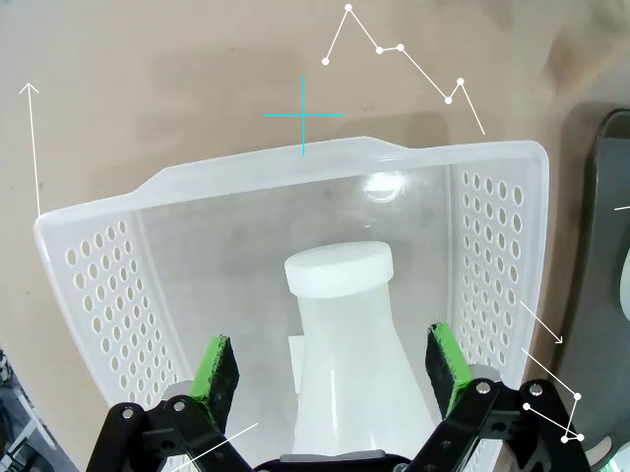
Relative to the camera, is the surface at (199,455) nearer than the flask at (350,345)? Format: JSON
{"estimate": true}
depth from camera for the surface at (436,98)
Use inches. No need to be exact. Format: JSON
{"estimate_in": 7}
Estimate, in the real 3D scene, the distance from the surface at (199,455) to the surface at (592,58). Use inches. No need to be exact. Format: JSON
{"estimate_in": 11}
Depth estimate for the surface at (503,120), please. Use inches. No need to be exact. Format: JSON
{"estimate_in": 7}
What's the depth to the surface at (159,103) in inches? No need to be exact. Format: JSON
{"estimate_in": 7}
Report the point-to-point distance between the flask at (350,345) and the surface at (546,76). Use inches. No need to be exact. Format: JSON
{"estimate_in": 8}
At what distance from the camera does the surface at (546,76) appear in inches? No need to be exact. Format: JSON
{"estimate_in": 7}
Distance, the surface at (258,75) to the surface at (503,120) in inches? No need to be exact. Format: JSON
{"estimate_in": 5}
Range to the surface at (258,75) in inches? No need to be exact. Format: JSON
{"estimate_in": 7}
